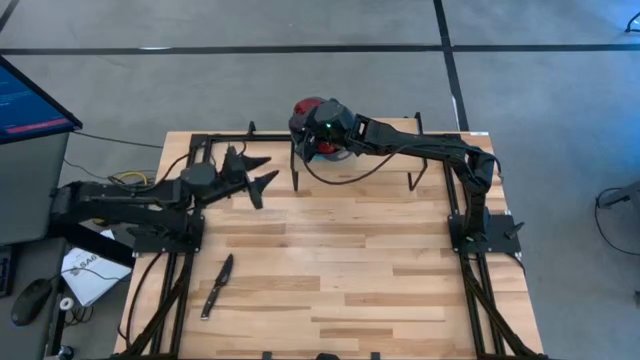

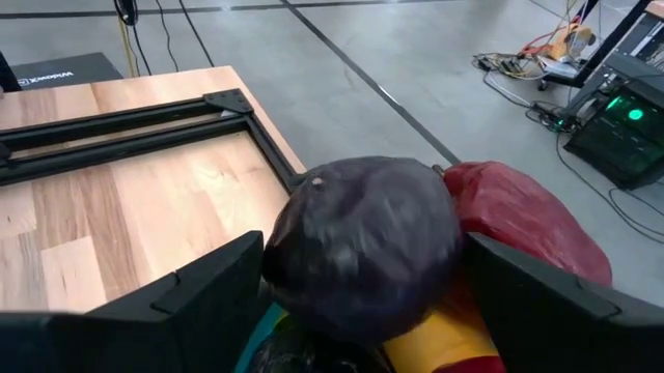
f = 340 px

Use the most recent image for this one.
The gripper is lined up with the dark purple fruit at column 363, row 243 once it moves 3 millimetres to the left and 12 millimetres up.
